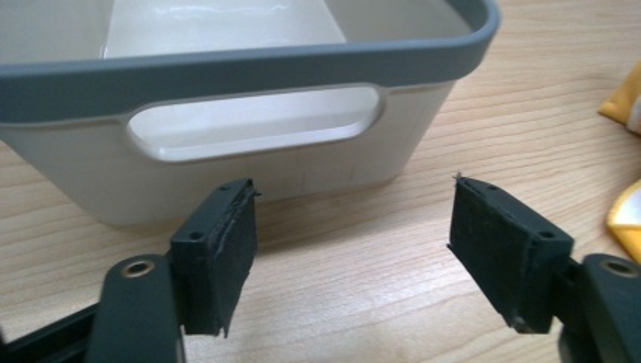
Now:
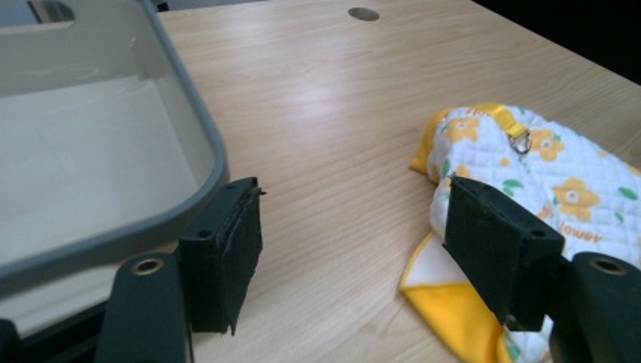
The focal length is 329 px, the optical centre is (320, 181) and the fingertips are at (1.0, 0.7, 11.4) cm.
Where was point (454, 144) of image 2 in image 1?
out of view
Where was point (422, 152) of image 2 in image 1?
[622, 97]
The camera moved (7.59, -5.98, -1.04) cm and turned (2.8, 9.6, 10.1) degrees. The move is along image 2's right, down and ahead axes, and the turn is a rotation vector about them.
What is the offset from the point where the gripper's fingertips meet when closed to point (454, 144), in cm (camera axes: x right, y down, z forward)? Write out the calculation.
Same point in image 1: out of view, so can't triangulate
Estimated depth ≈ 22.7 cm
Right of the camera = (x − centre x) × depth / focal length = (454 − 320) × 22.7 / 329 = 9.2 cm
Down from the camera = (y − centre y) × depth / focal length = (144 − 181) × 22.7 / 329 = -2.6 cm
Offset = (right, down, depth) − fingertips = (9.2, -2.6, 22.7) − (1.0, 0.7, 11.4) = (8.2, -3.3, 11.3) cm
If I closed now, would that point be between the fingertips? no
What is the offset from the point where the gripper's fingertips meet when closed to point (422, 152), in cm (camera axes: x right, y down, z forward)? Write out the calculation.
Same point in image 1: (622, 97)
Lens distortion: small
Without the rotation = (622, 97) rotated by (-2.8, -9.6, -10.1) degrees = (516, 82)
Parallax in x = 516 − 422 = 94 px
Pixels from centre = 516 − 320 = 196 px
Depth = (focal length × move right − pixels from centre × move ahead) / parallax = (329 × 7.59 − 196 × (-1.04)) / 94 = (2497.11 − (-203.84)) / 94 = 2700.95 / 94 = 28.7 cm
Right of the camera = (x − centre x) × depth / focal length = (422 − 320) × 28.7 / 329 = 8.9 cm
Down from the camera = (y − centre y) × depth / focal length = (152 − 181) × 28.7 / 329 = -2.5 cm
Offset = (right, down, depth) − fingertips = (8.9, -2.5, 28.7) − (1.0, 0.7, 11.4) = (7.9, -3.2, 17.3) cm
If I closed now, would that point be between the fingertips? no
